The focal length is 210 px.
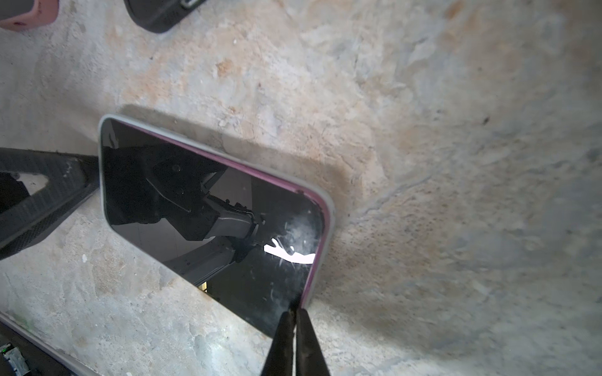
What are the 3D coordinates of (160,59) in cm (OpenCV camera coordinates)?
(-7.1, -7.4, 11.6)

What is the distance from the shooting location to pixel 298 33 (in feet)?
0.287

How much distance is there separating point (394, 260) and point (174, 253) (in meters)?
0.119

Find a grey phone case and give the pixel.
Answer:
(329, 224)

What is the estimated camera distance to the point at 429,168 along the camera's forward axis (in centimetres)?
8.0

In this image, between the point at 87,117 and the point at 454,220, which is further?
the point at 87,117

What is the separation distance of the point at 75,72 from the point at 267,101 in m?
0.147

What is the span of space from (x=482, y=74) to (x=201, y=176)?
0.117m

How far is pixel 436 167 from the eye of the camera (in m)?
0.079

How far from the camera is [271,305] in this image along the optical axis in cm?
10.5

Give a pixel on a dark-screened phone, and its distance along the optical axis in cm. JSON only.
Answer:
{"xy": [182, 201], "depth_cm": 11.4}

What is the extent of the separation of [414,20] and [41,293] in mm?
399

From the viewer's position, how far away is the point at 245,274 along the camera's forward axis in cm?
10.8

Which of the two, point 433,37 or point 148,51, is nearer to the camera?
point 433,37

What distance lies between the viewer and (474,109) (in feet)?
0.236

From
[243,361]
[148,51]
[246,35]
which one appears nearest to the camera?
[246,35]

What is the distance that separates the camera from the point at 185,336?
155 millimetres

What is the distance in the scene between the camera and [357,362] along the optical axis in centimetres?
10.7

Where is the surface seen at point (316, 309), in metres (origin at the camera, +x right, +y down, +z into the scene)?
(0.014, 0.052, 0.110)
